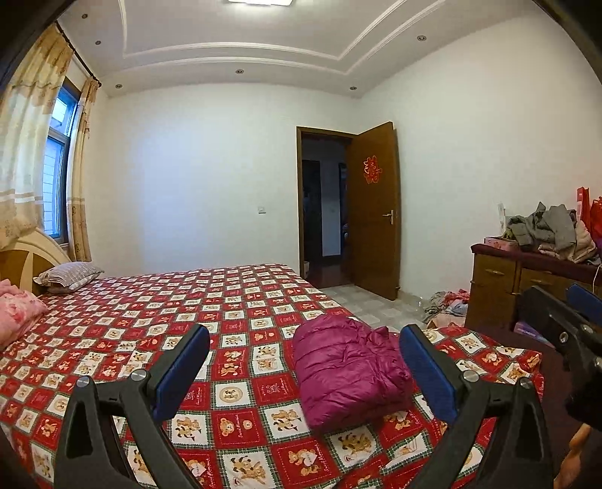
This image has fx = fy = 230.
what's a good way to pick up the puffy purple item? grab a thick fold of it and lift slowly so it doesn't slip or snag.
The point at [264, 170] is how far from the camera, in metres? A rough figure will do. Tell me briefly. The estimated depth of the point at [264, 170] from the camera is 2.5 m.
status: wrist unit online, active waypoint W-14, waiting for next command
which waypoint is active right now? waypoint W-14
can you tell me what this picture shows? a bedroom with a red patterned bedspread, a folded puffy purple item on top, an open brown door, and clothes piled on a wooden cabinet, with dark gripper arms in the foreground.
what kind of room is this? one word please bedroom
